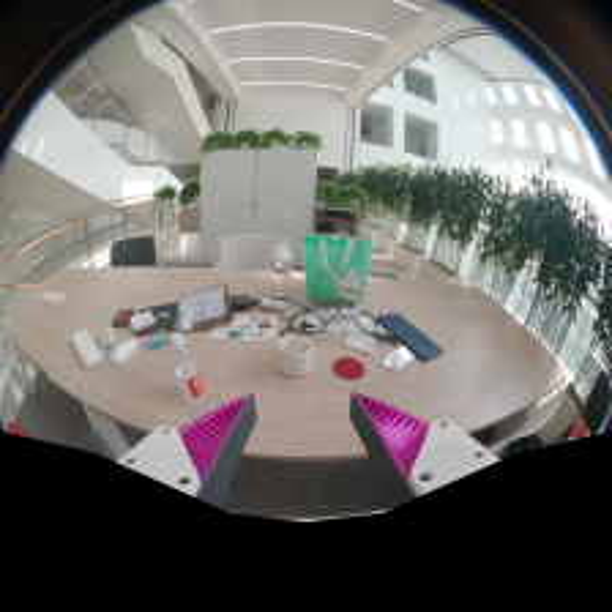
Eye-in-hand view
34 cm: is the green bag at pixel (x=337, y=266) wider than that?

nope

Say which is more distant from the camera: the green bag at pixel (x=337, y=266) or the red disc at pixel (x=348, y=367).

The green bag, I'd say.

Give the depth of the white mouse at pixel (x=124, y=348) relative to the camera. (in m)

It's about 0.540 m away.

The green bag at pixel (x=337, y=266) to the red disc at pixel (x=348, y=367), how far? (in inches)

16.4 in

